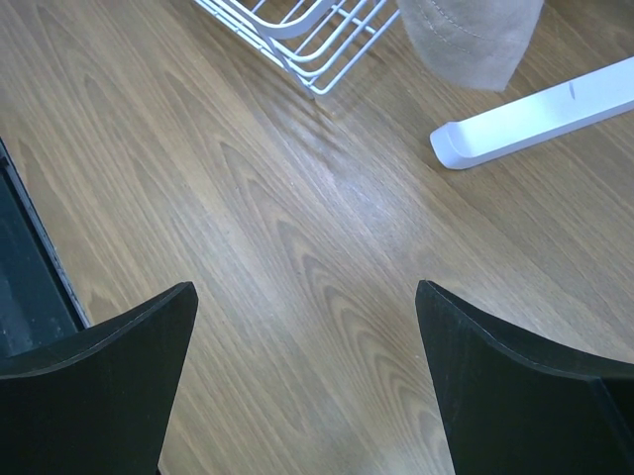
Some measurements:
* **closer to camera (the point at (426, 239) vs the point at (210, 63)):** point at (426, 239)
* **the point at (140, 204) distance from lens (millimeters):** 342
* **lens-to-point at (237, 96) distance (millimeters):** 341
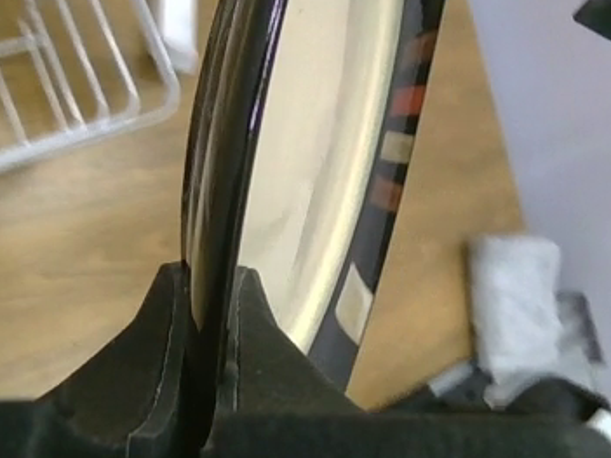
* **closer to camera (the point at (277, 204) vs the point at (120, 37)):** point at (277, 204)
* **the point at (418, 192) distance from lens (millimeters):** 698
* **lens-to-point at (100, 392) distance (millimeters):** 80
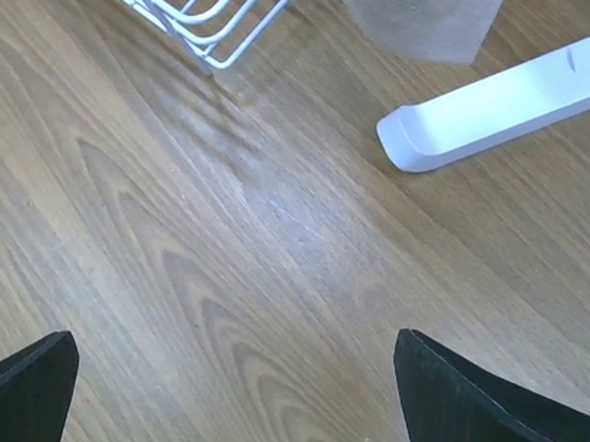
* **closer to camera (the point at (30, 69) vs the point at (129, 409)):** point at (129, 409)
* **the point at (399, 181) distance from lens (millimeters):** 302
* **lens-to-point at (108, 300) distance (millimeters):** 303
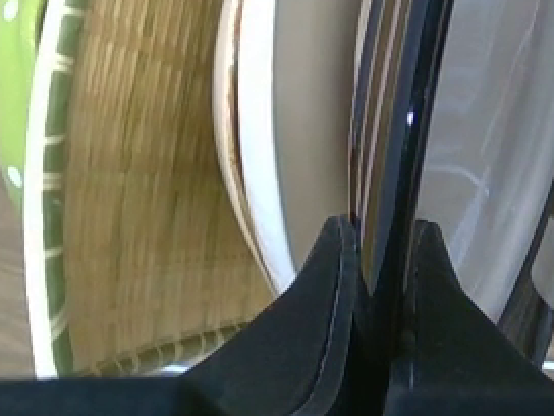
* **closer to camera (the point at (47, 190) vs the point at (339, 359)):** point at (339, 359)
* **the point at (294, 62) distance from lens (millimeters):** 215
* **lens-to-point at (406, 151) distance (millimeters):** 101
